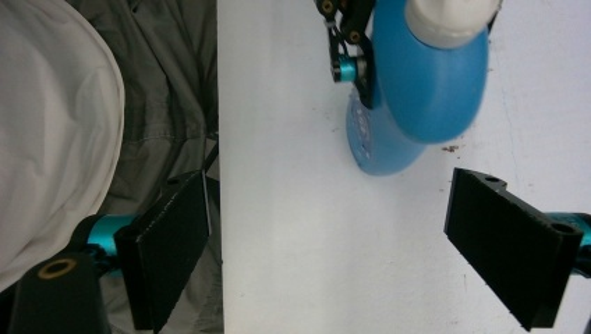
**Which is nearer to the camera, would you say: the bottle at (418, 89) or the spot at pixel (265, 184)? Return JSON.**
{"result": "bottle at (418, 89)"}

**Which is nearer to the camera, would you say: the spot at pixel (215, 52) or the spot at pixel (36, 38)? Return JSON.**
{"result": "spot at pixel (36, 38)"}

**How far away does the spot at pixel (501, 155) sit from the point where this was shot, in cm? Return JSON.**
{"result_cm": 30}

